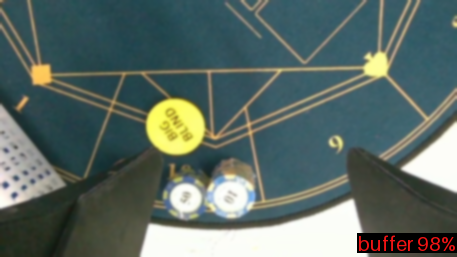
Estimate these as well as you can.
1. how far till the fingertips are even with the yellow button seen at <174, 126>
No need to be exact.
About 0.09 meters.
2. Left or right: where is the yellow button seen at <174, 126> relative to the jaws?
I'd say left.
